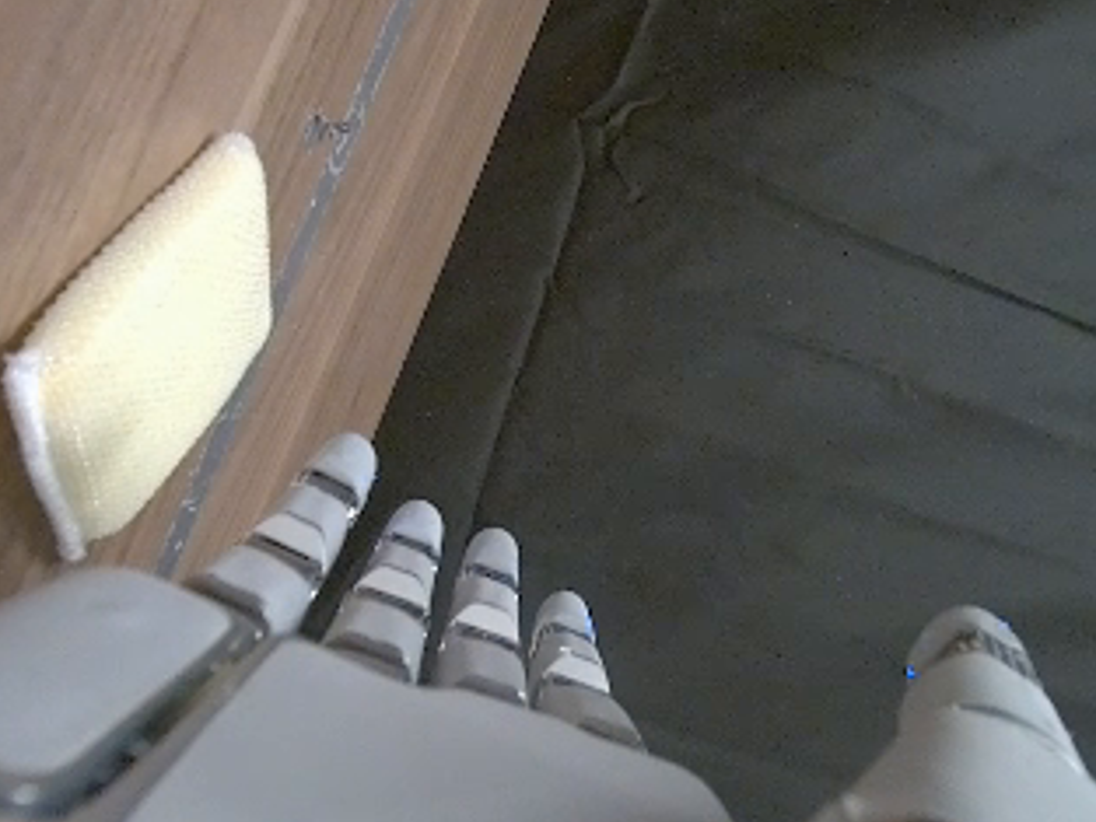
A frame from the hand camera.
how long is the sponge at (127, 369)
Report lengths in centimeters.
In the real world, the longest dimension of the sponge at (127, 369) is about 10.1 cm.
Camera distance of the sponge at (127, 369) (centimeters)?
Seen from the camera, the sponge at (127, 369) lies at a depth of 20.2 cm.
